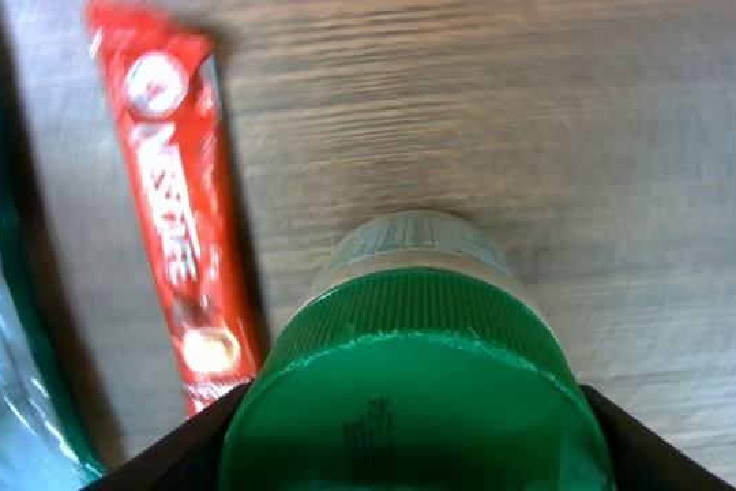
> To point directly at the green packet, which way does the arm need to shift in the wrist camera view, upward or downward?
down
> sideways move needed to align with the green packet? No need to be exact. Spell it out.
left: one hundred thirty-two millimetres
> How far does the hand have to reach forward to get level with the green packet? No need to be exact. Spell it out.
thirty-seven millimetres
